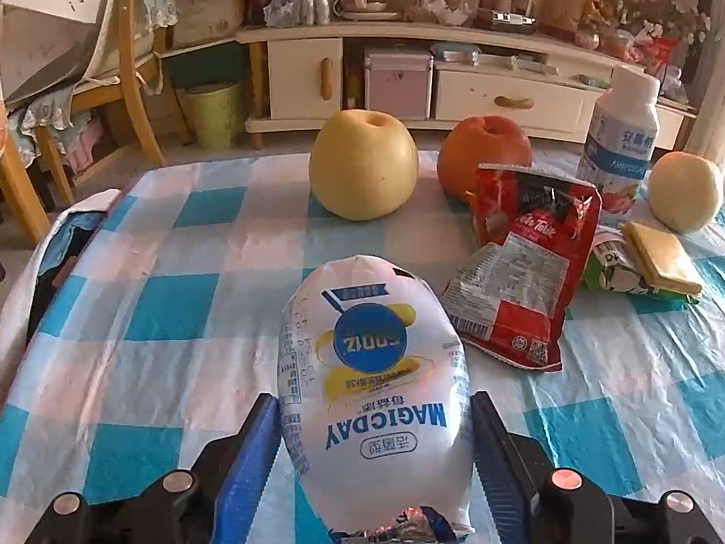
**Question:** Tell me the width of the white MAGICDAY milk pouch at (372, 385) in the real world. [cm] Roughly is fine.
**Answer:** 5 cm.

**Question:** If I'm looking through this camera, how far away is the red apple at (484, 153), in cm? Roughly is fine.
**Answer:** 27 cm.

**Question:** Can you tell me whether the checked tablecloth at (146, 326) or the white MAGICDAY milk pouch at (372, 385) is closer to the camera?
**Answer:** The white MAGICDAY milk pouch.

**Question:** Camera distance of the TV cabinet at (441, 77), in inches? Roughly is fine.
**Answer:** 45 in.

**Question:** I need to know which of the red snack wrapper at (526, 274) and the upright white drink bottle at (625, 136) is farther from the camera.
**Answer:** The upright white drink bottle.

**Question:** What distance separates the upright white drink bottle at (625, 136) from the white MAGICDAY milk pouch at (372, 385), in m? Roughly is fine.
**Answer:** 0.27 m.

